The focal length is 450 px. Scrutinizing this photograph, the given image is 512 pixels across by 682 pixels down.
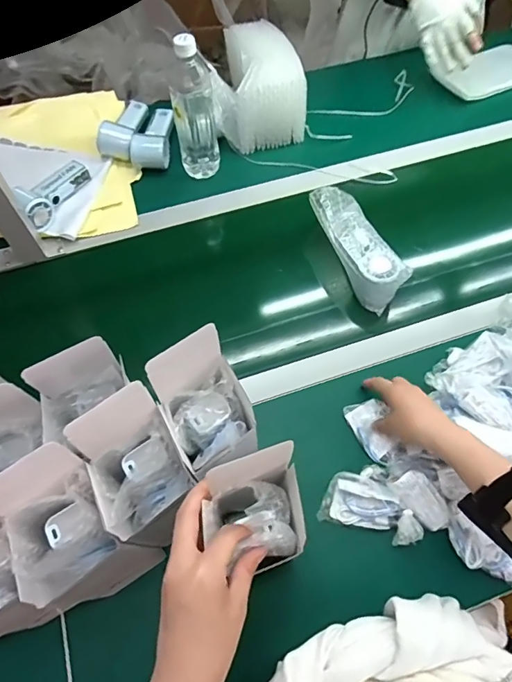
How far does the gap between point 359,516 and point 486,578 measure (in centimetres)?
14.8

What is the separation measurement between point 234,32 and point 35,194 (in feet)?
1.51

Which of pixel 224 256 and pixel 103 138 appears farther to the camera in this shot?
pixel 224 256

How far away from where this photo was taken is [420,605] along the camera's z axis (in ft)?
1.26

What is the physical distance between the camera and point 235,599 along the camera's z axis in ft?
1.06

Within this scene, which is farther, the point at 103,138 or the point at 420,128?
the point at 420,128

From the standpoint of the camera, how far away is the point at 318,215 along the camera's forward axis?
68.9cm

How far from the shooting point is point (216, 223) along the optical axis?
0.91 metres

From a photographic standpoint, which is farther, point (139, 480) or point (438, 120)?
point (438, 120)

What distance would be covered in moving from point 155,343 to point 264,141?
0.51 m

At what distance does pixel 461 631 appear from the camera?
37.9cm

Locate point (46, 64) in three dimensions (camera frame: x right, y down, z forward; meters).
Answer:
(-0.662, -0.877, 1.416)

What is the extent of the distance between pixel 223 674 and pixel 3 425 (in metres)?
0.27

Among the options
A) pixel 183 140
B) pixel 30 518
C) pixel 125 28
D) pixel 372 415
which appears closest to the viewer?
pixel 30 518

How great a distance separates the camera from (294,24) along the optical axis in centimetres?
167.4

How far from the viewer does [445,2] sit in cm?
76.7

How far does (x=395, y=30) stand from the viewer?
0.96 meters

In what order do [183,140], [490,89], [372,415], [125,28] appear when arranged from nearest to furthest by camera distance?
[372,415], [183,140], [490,89], [125,28]

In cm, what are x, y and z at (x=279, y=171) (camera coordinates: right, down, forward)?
(4.3, -31.7, 83.6)

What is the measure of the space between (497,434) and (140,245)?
2.494 ft

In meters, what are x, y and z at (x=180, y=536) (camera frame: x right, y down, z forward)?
(-0.056, 0.145, 0.332)

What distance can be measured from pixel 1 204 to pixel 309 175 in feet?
1.66

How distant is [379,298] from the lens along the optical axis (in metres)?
0.65
